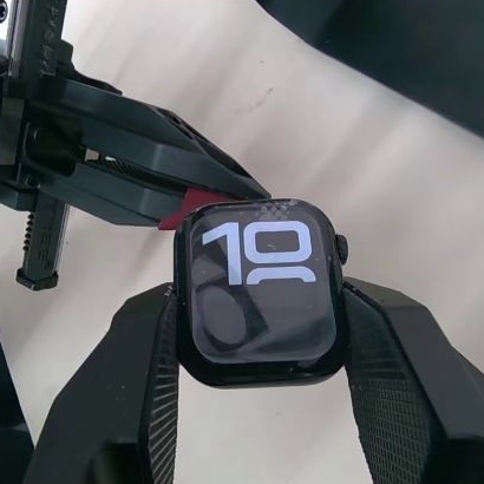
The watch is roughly 3.3 cm across.
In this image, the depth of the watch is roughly 9.3 cm.
